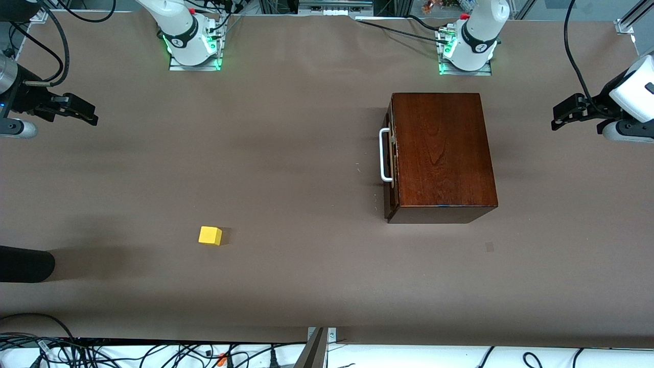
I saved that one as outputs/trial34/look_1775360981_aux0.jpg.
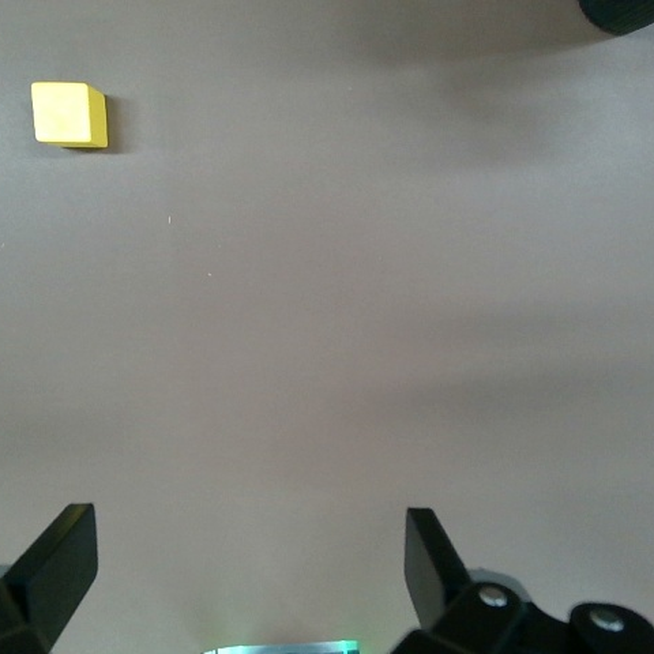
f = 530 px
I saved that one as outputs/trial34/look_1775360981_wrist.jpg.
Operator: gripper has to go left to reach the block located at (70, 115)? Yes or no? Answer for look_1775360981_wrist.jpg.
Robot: Yes
